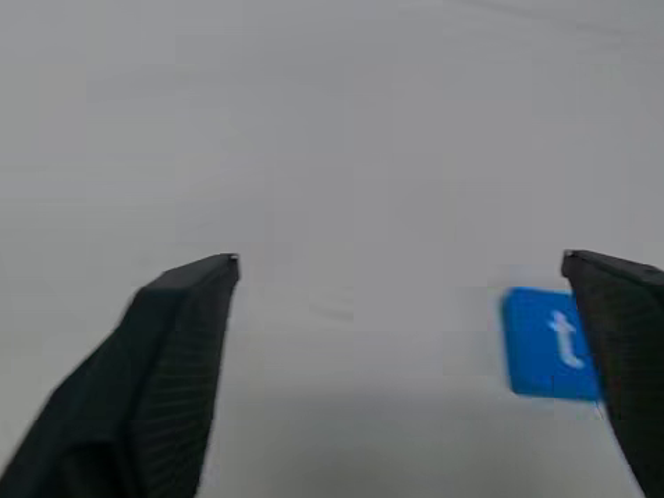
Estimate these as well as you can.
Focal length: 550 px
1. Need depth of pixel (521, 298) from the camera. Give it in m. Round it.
0.17 m.
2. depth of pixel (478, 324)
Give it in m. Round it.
0.17 m.
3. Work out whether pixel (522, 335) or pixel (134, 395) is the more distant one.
Pixel (522, 335).
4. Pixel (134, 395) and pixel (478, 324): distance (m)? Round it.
0.12 m.
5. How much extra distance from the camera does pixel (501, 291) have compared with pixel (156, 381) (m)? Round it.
0.11 m.
